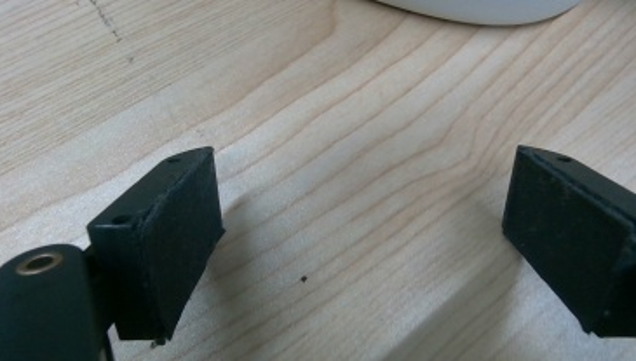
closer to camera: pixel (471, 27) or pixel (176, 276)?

pixel (176, 276)

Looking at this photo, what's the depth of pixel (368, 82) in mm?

121

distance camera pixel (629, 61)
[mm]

121

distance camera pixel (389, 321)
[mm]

91

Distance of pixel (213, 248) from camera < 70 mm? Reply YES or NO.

NO

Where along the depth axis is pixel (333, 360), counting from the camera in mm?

88

